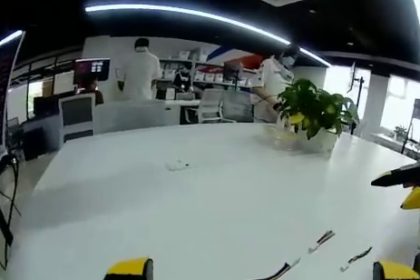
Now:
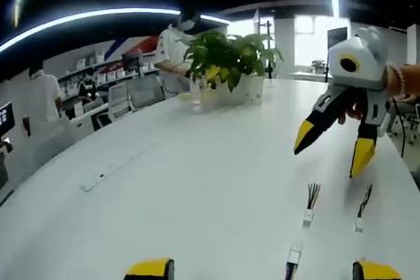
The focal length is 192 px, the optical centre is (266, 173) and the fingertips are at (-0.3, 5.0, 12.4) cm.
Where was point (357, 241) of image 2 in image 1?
[337, 276]
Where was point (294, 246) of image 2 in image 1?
[294, 256]
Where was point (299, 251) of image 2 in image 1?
[296, 261]
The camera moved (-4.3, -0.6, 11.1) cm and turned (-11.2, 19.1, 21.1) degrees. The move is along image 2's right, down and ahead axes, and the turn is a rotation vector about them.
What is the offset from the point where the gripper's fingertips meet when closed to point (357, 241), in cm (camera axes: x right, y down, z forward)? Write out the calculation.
Match in image 1: (337, 276)
Lens distortion: too large to triangulate
Depth ≈ 18.1 cm
Right of the camera ≈ 9.8 cm
Down from the camera ≈ 7.3 cm
From the fingertips = (right, down, depth) - fingertips = (9.8, 7.3, 18.1) - (-0.3, 5.0, 12.4) = (10.1, 2.3, 5.7) cm
Between the fingers? no
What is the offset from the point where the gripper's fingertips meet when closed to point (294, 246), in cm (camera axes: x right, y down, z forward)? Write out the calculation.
Match in image 1: (294, 256)
Lens distortion: too large to triangulate
Depth ≈ 18.2 cm
Right of the camera ≈ 2.8 cm
Down from the camera ≈ 7.3 cm
From the fingertips = (right, down, depth) - fingertips = (2.8, 7.3, 18.2) - (-0.3, 5.0, 12.4) = (3.1, 2.3, 5.8) cm
Between the fingers? no
